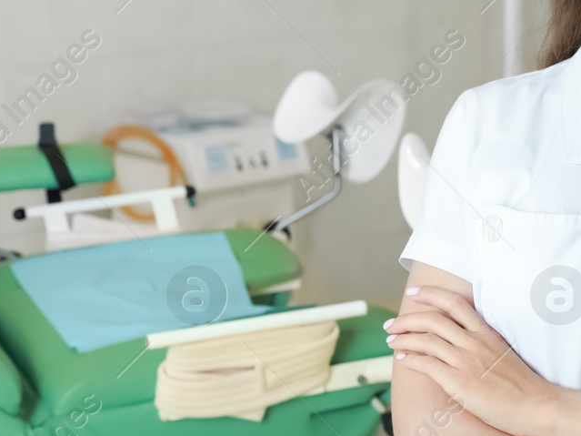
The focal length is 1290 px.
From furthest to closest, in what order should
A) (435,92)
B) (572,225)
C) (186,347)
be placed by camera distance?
(435,92) → (186,347) → (572,225)

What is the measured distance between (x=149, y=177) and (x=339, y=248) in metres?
0.94

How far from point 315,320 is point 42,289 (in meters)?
0.55

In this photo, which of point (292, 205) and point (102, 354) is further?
point (292, 205)

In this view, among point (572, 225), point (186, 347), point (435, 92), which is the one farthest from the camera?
point (435, 92)

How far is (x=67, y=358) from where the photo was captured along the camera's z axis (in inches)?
81.8

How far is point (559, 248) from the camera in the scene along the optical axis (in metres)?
1.33

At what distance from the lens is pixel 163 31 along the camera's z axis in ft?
11.4

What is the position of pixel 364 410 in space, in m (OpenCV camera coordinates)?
(0.12, 0.31, 2.10)

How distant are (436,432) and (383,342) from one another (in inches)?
32.0

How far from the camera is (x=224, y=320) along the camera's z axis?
7.13ft

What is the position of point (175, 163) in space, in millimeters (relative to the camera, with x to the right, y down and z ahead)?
(-282, -135, 3190)

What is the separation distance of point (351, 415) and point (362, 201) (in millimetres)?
1922

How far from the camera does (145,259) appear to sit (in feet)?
8.05

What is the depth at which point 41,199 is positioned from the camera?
3296 mm

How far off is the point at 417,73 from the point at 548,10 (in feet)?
8.28

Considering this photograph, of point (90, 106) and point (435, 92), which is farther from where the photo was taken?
point (435, 92)

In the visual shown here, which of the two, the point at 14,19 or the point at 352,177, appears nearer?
the point at 352,177

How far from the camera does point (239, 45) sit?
364 cm

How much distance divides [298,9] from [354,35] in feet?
0.74

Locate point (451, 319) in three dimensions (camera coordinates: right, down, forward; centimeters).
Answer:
(17, 11, 140)

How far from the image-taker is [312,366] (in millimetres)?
2031

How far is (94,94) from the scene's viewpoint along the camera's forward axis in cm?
336
